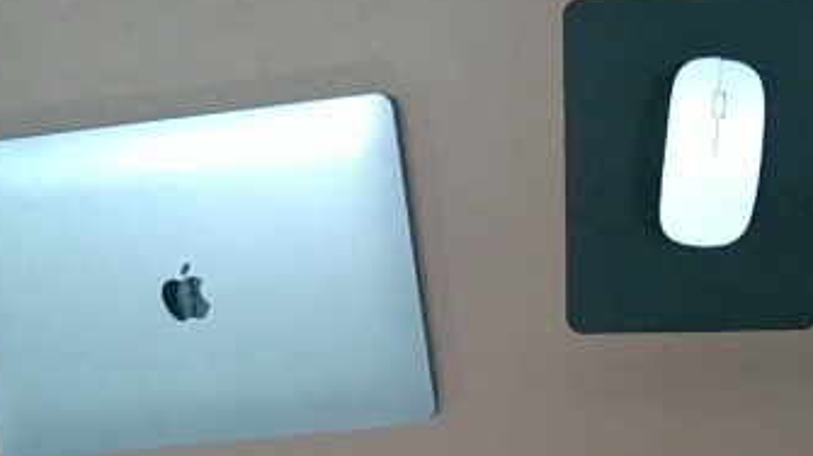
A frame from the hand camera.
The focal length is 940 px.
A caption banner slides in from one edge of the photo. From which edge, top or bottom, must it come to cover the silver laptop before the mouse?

bottom

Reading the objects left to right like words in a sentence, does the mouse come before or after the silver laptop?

after

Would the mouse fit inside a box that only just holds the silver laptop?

yes

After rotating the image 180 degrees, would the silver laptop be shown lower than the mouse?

no

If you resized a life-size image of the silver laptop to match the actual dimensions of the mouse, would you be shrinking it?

yes

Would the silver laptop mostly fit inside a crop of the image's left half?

yes

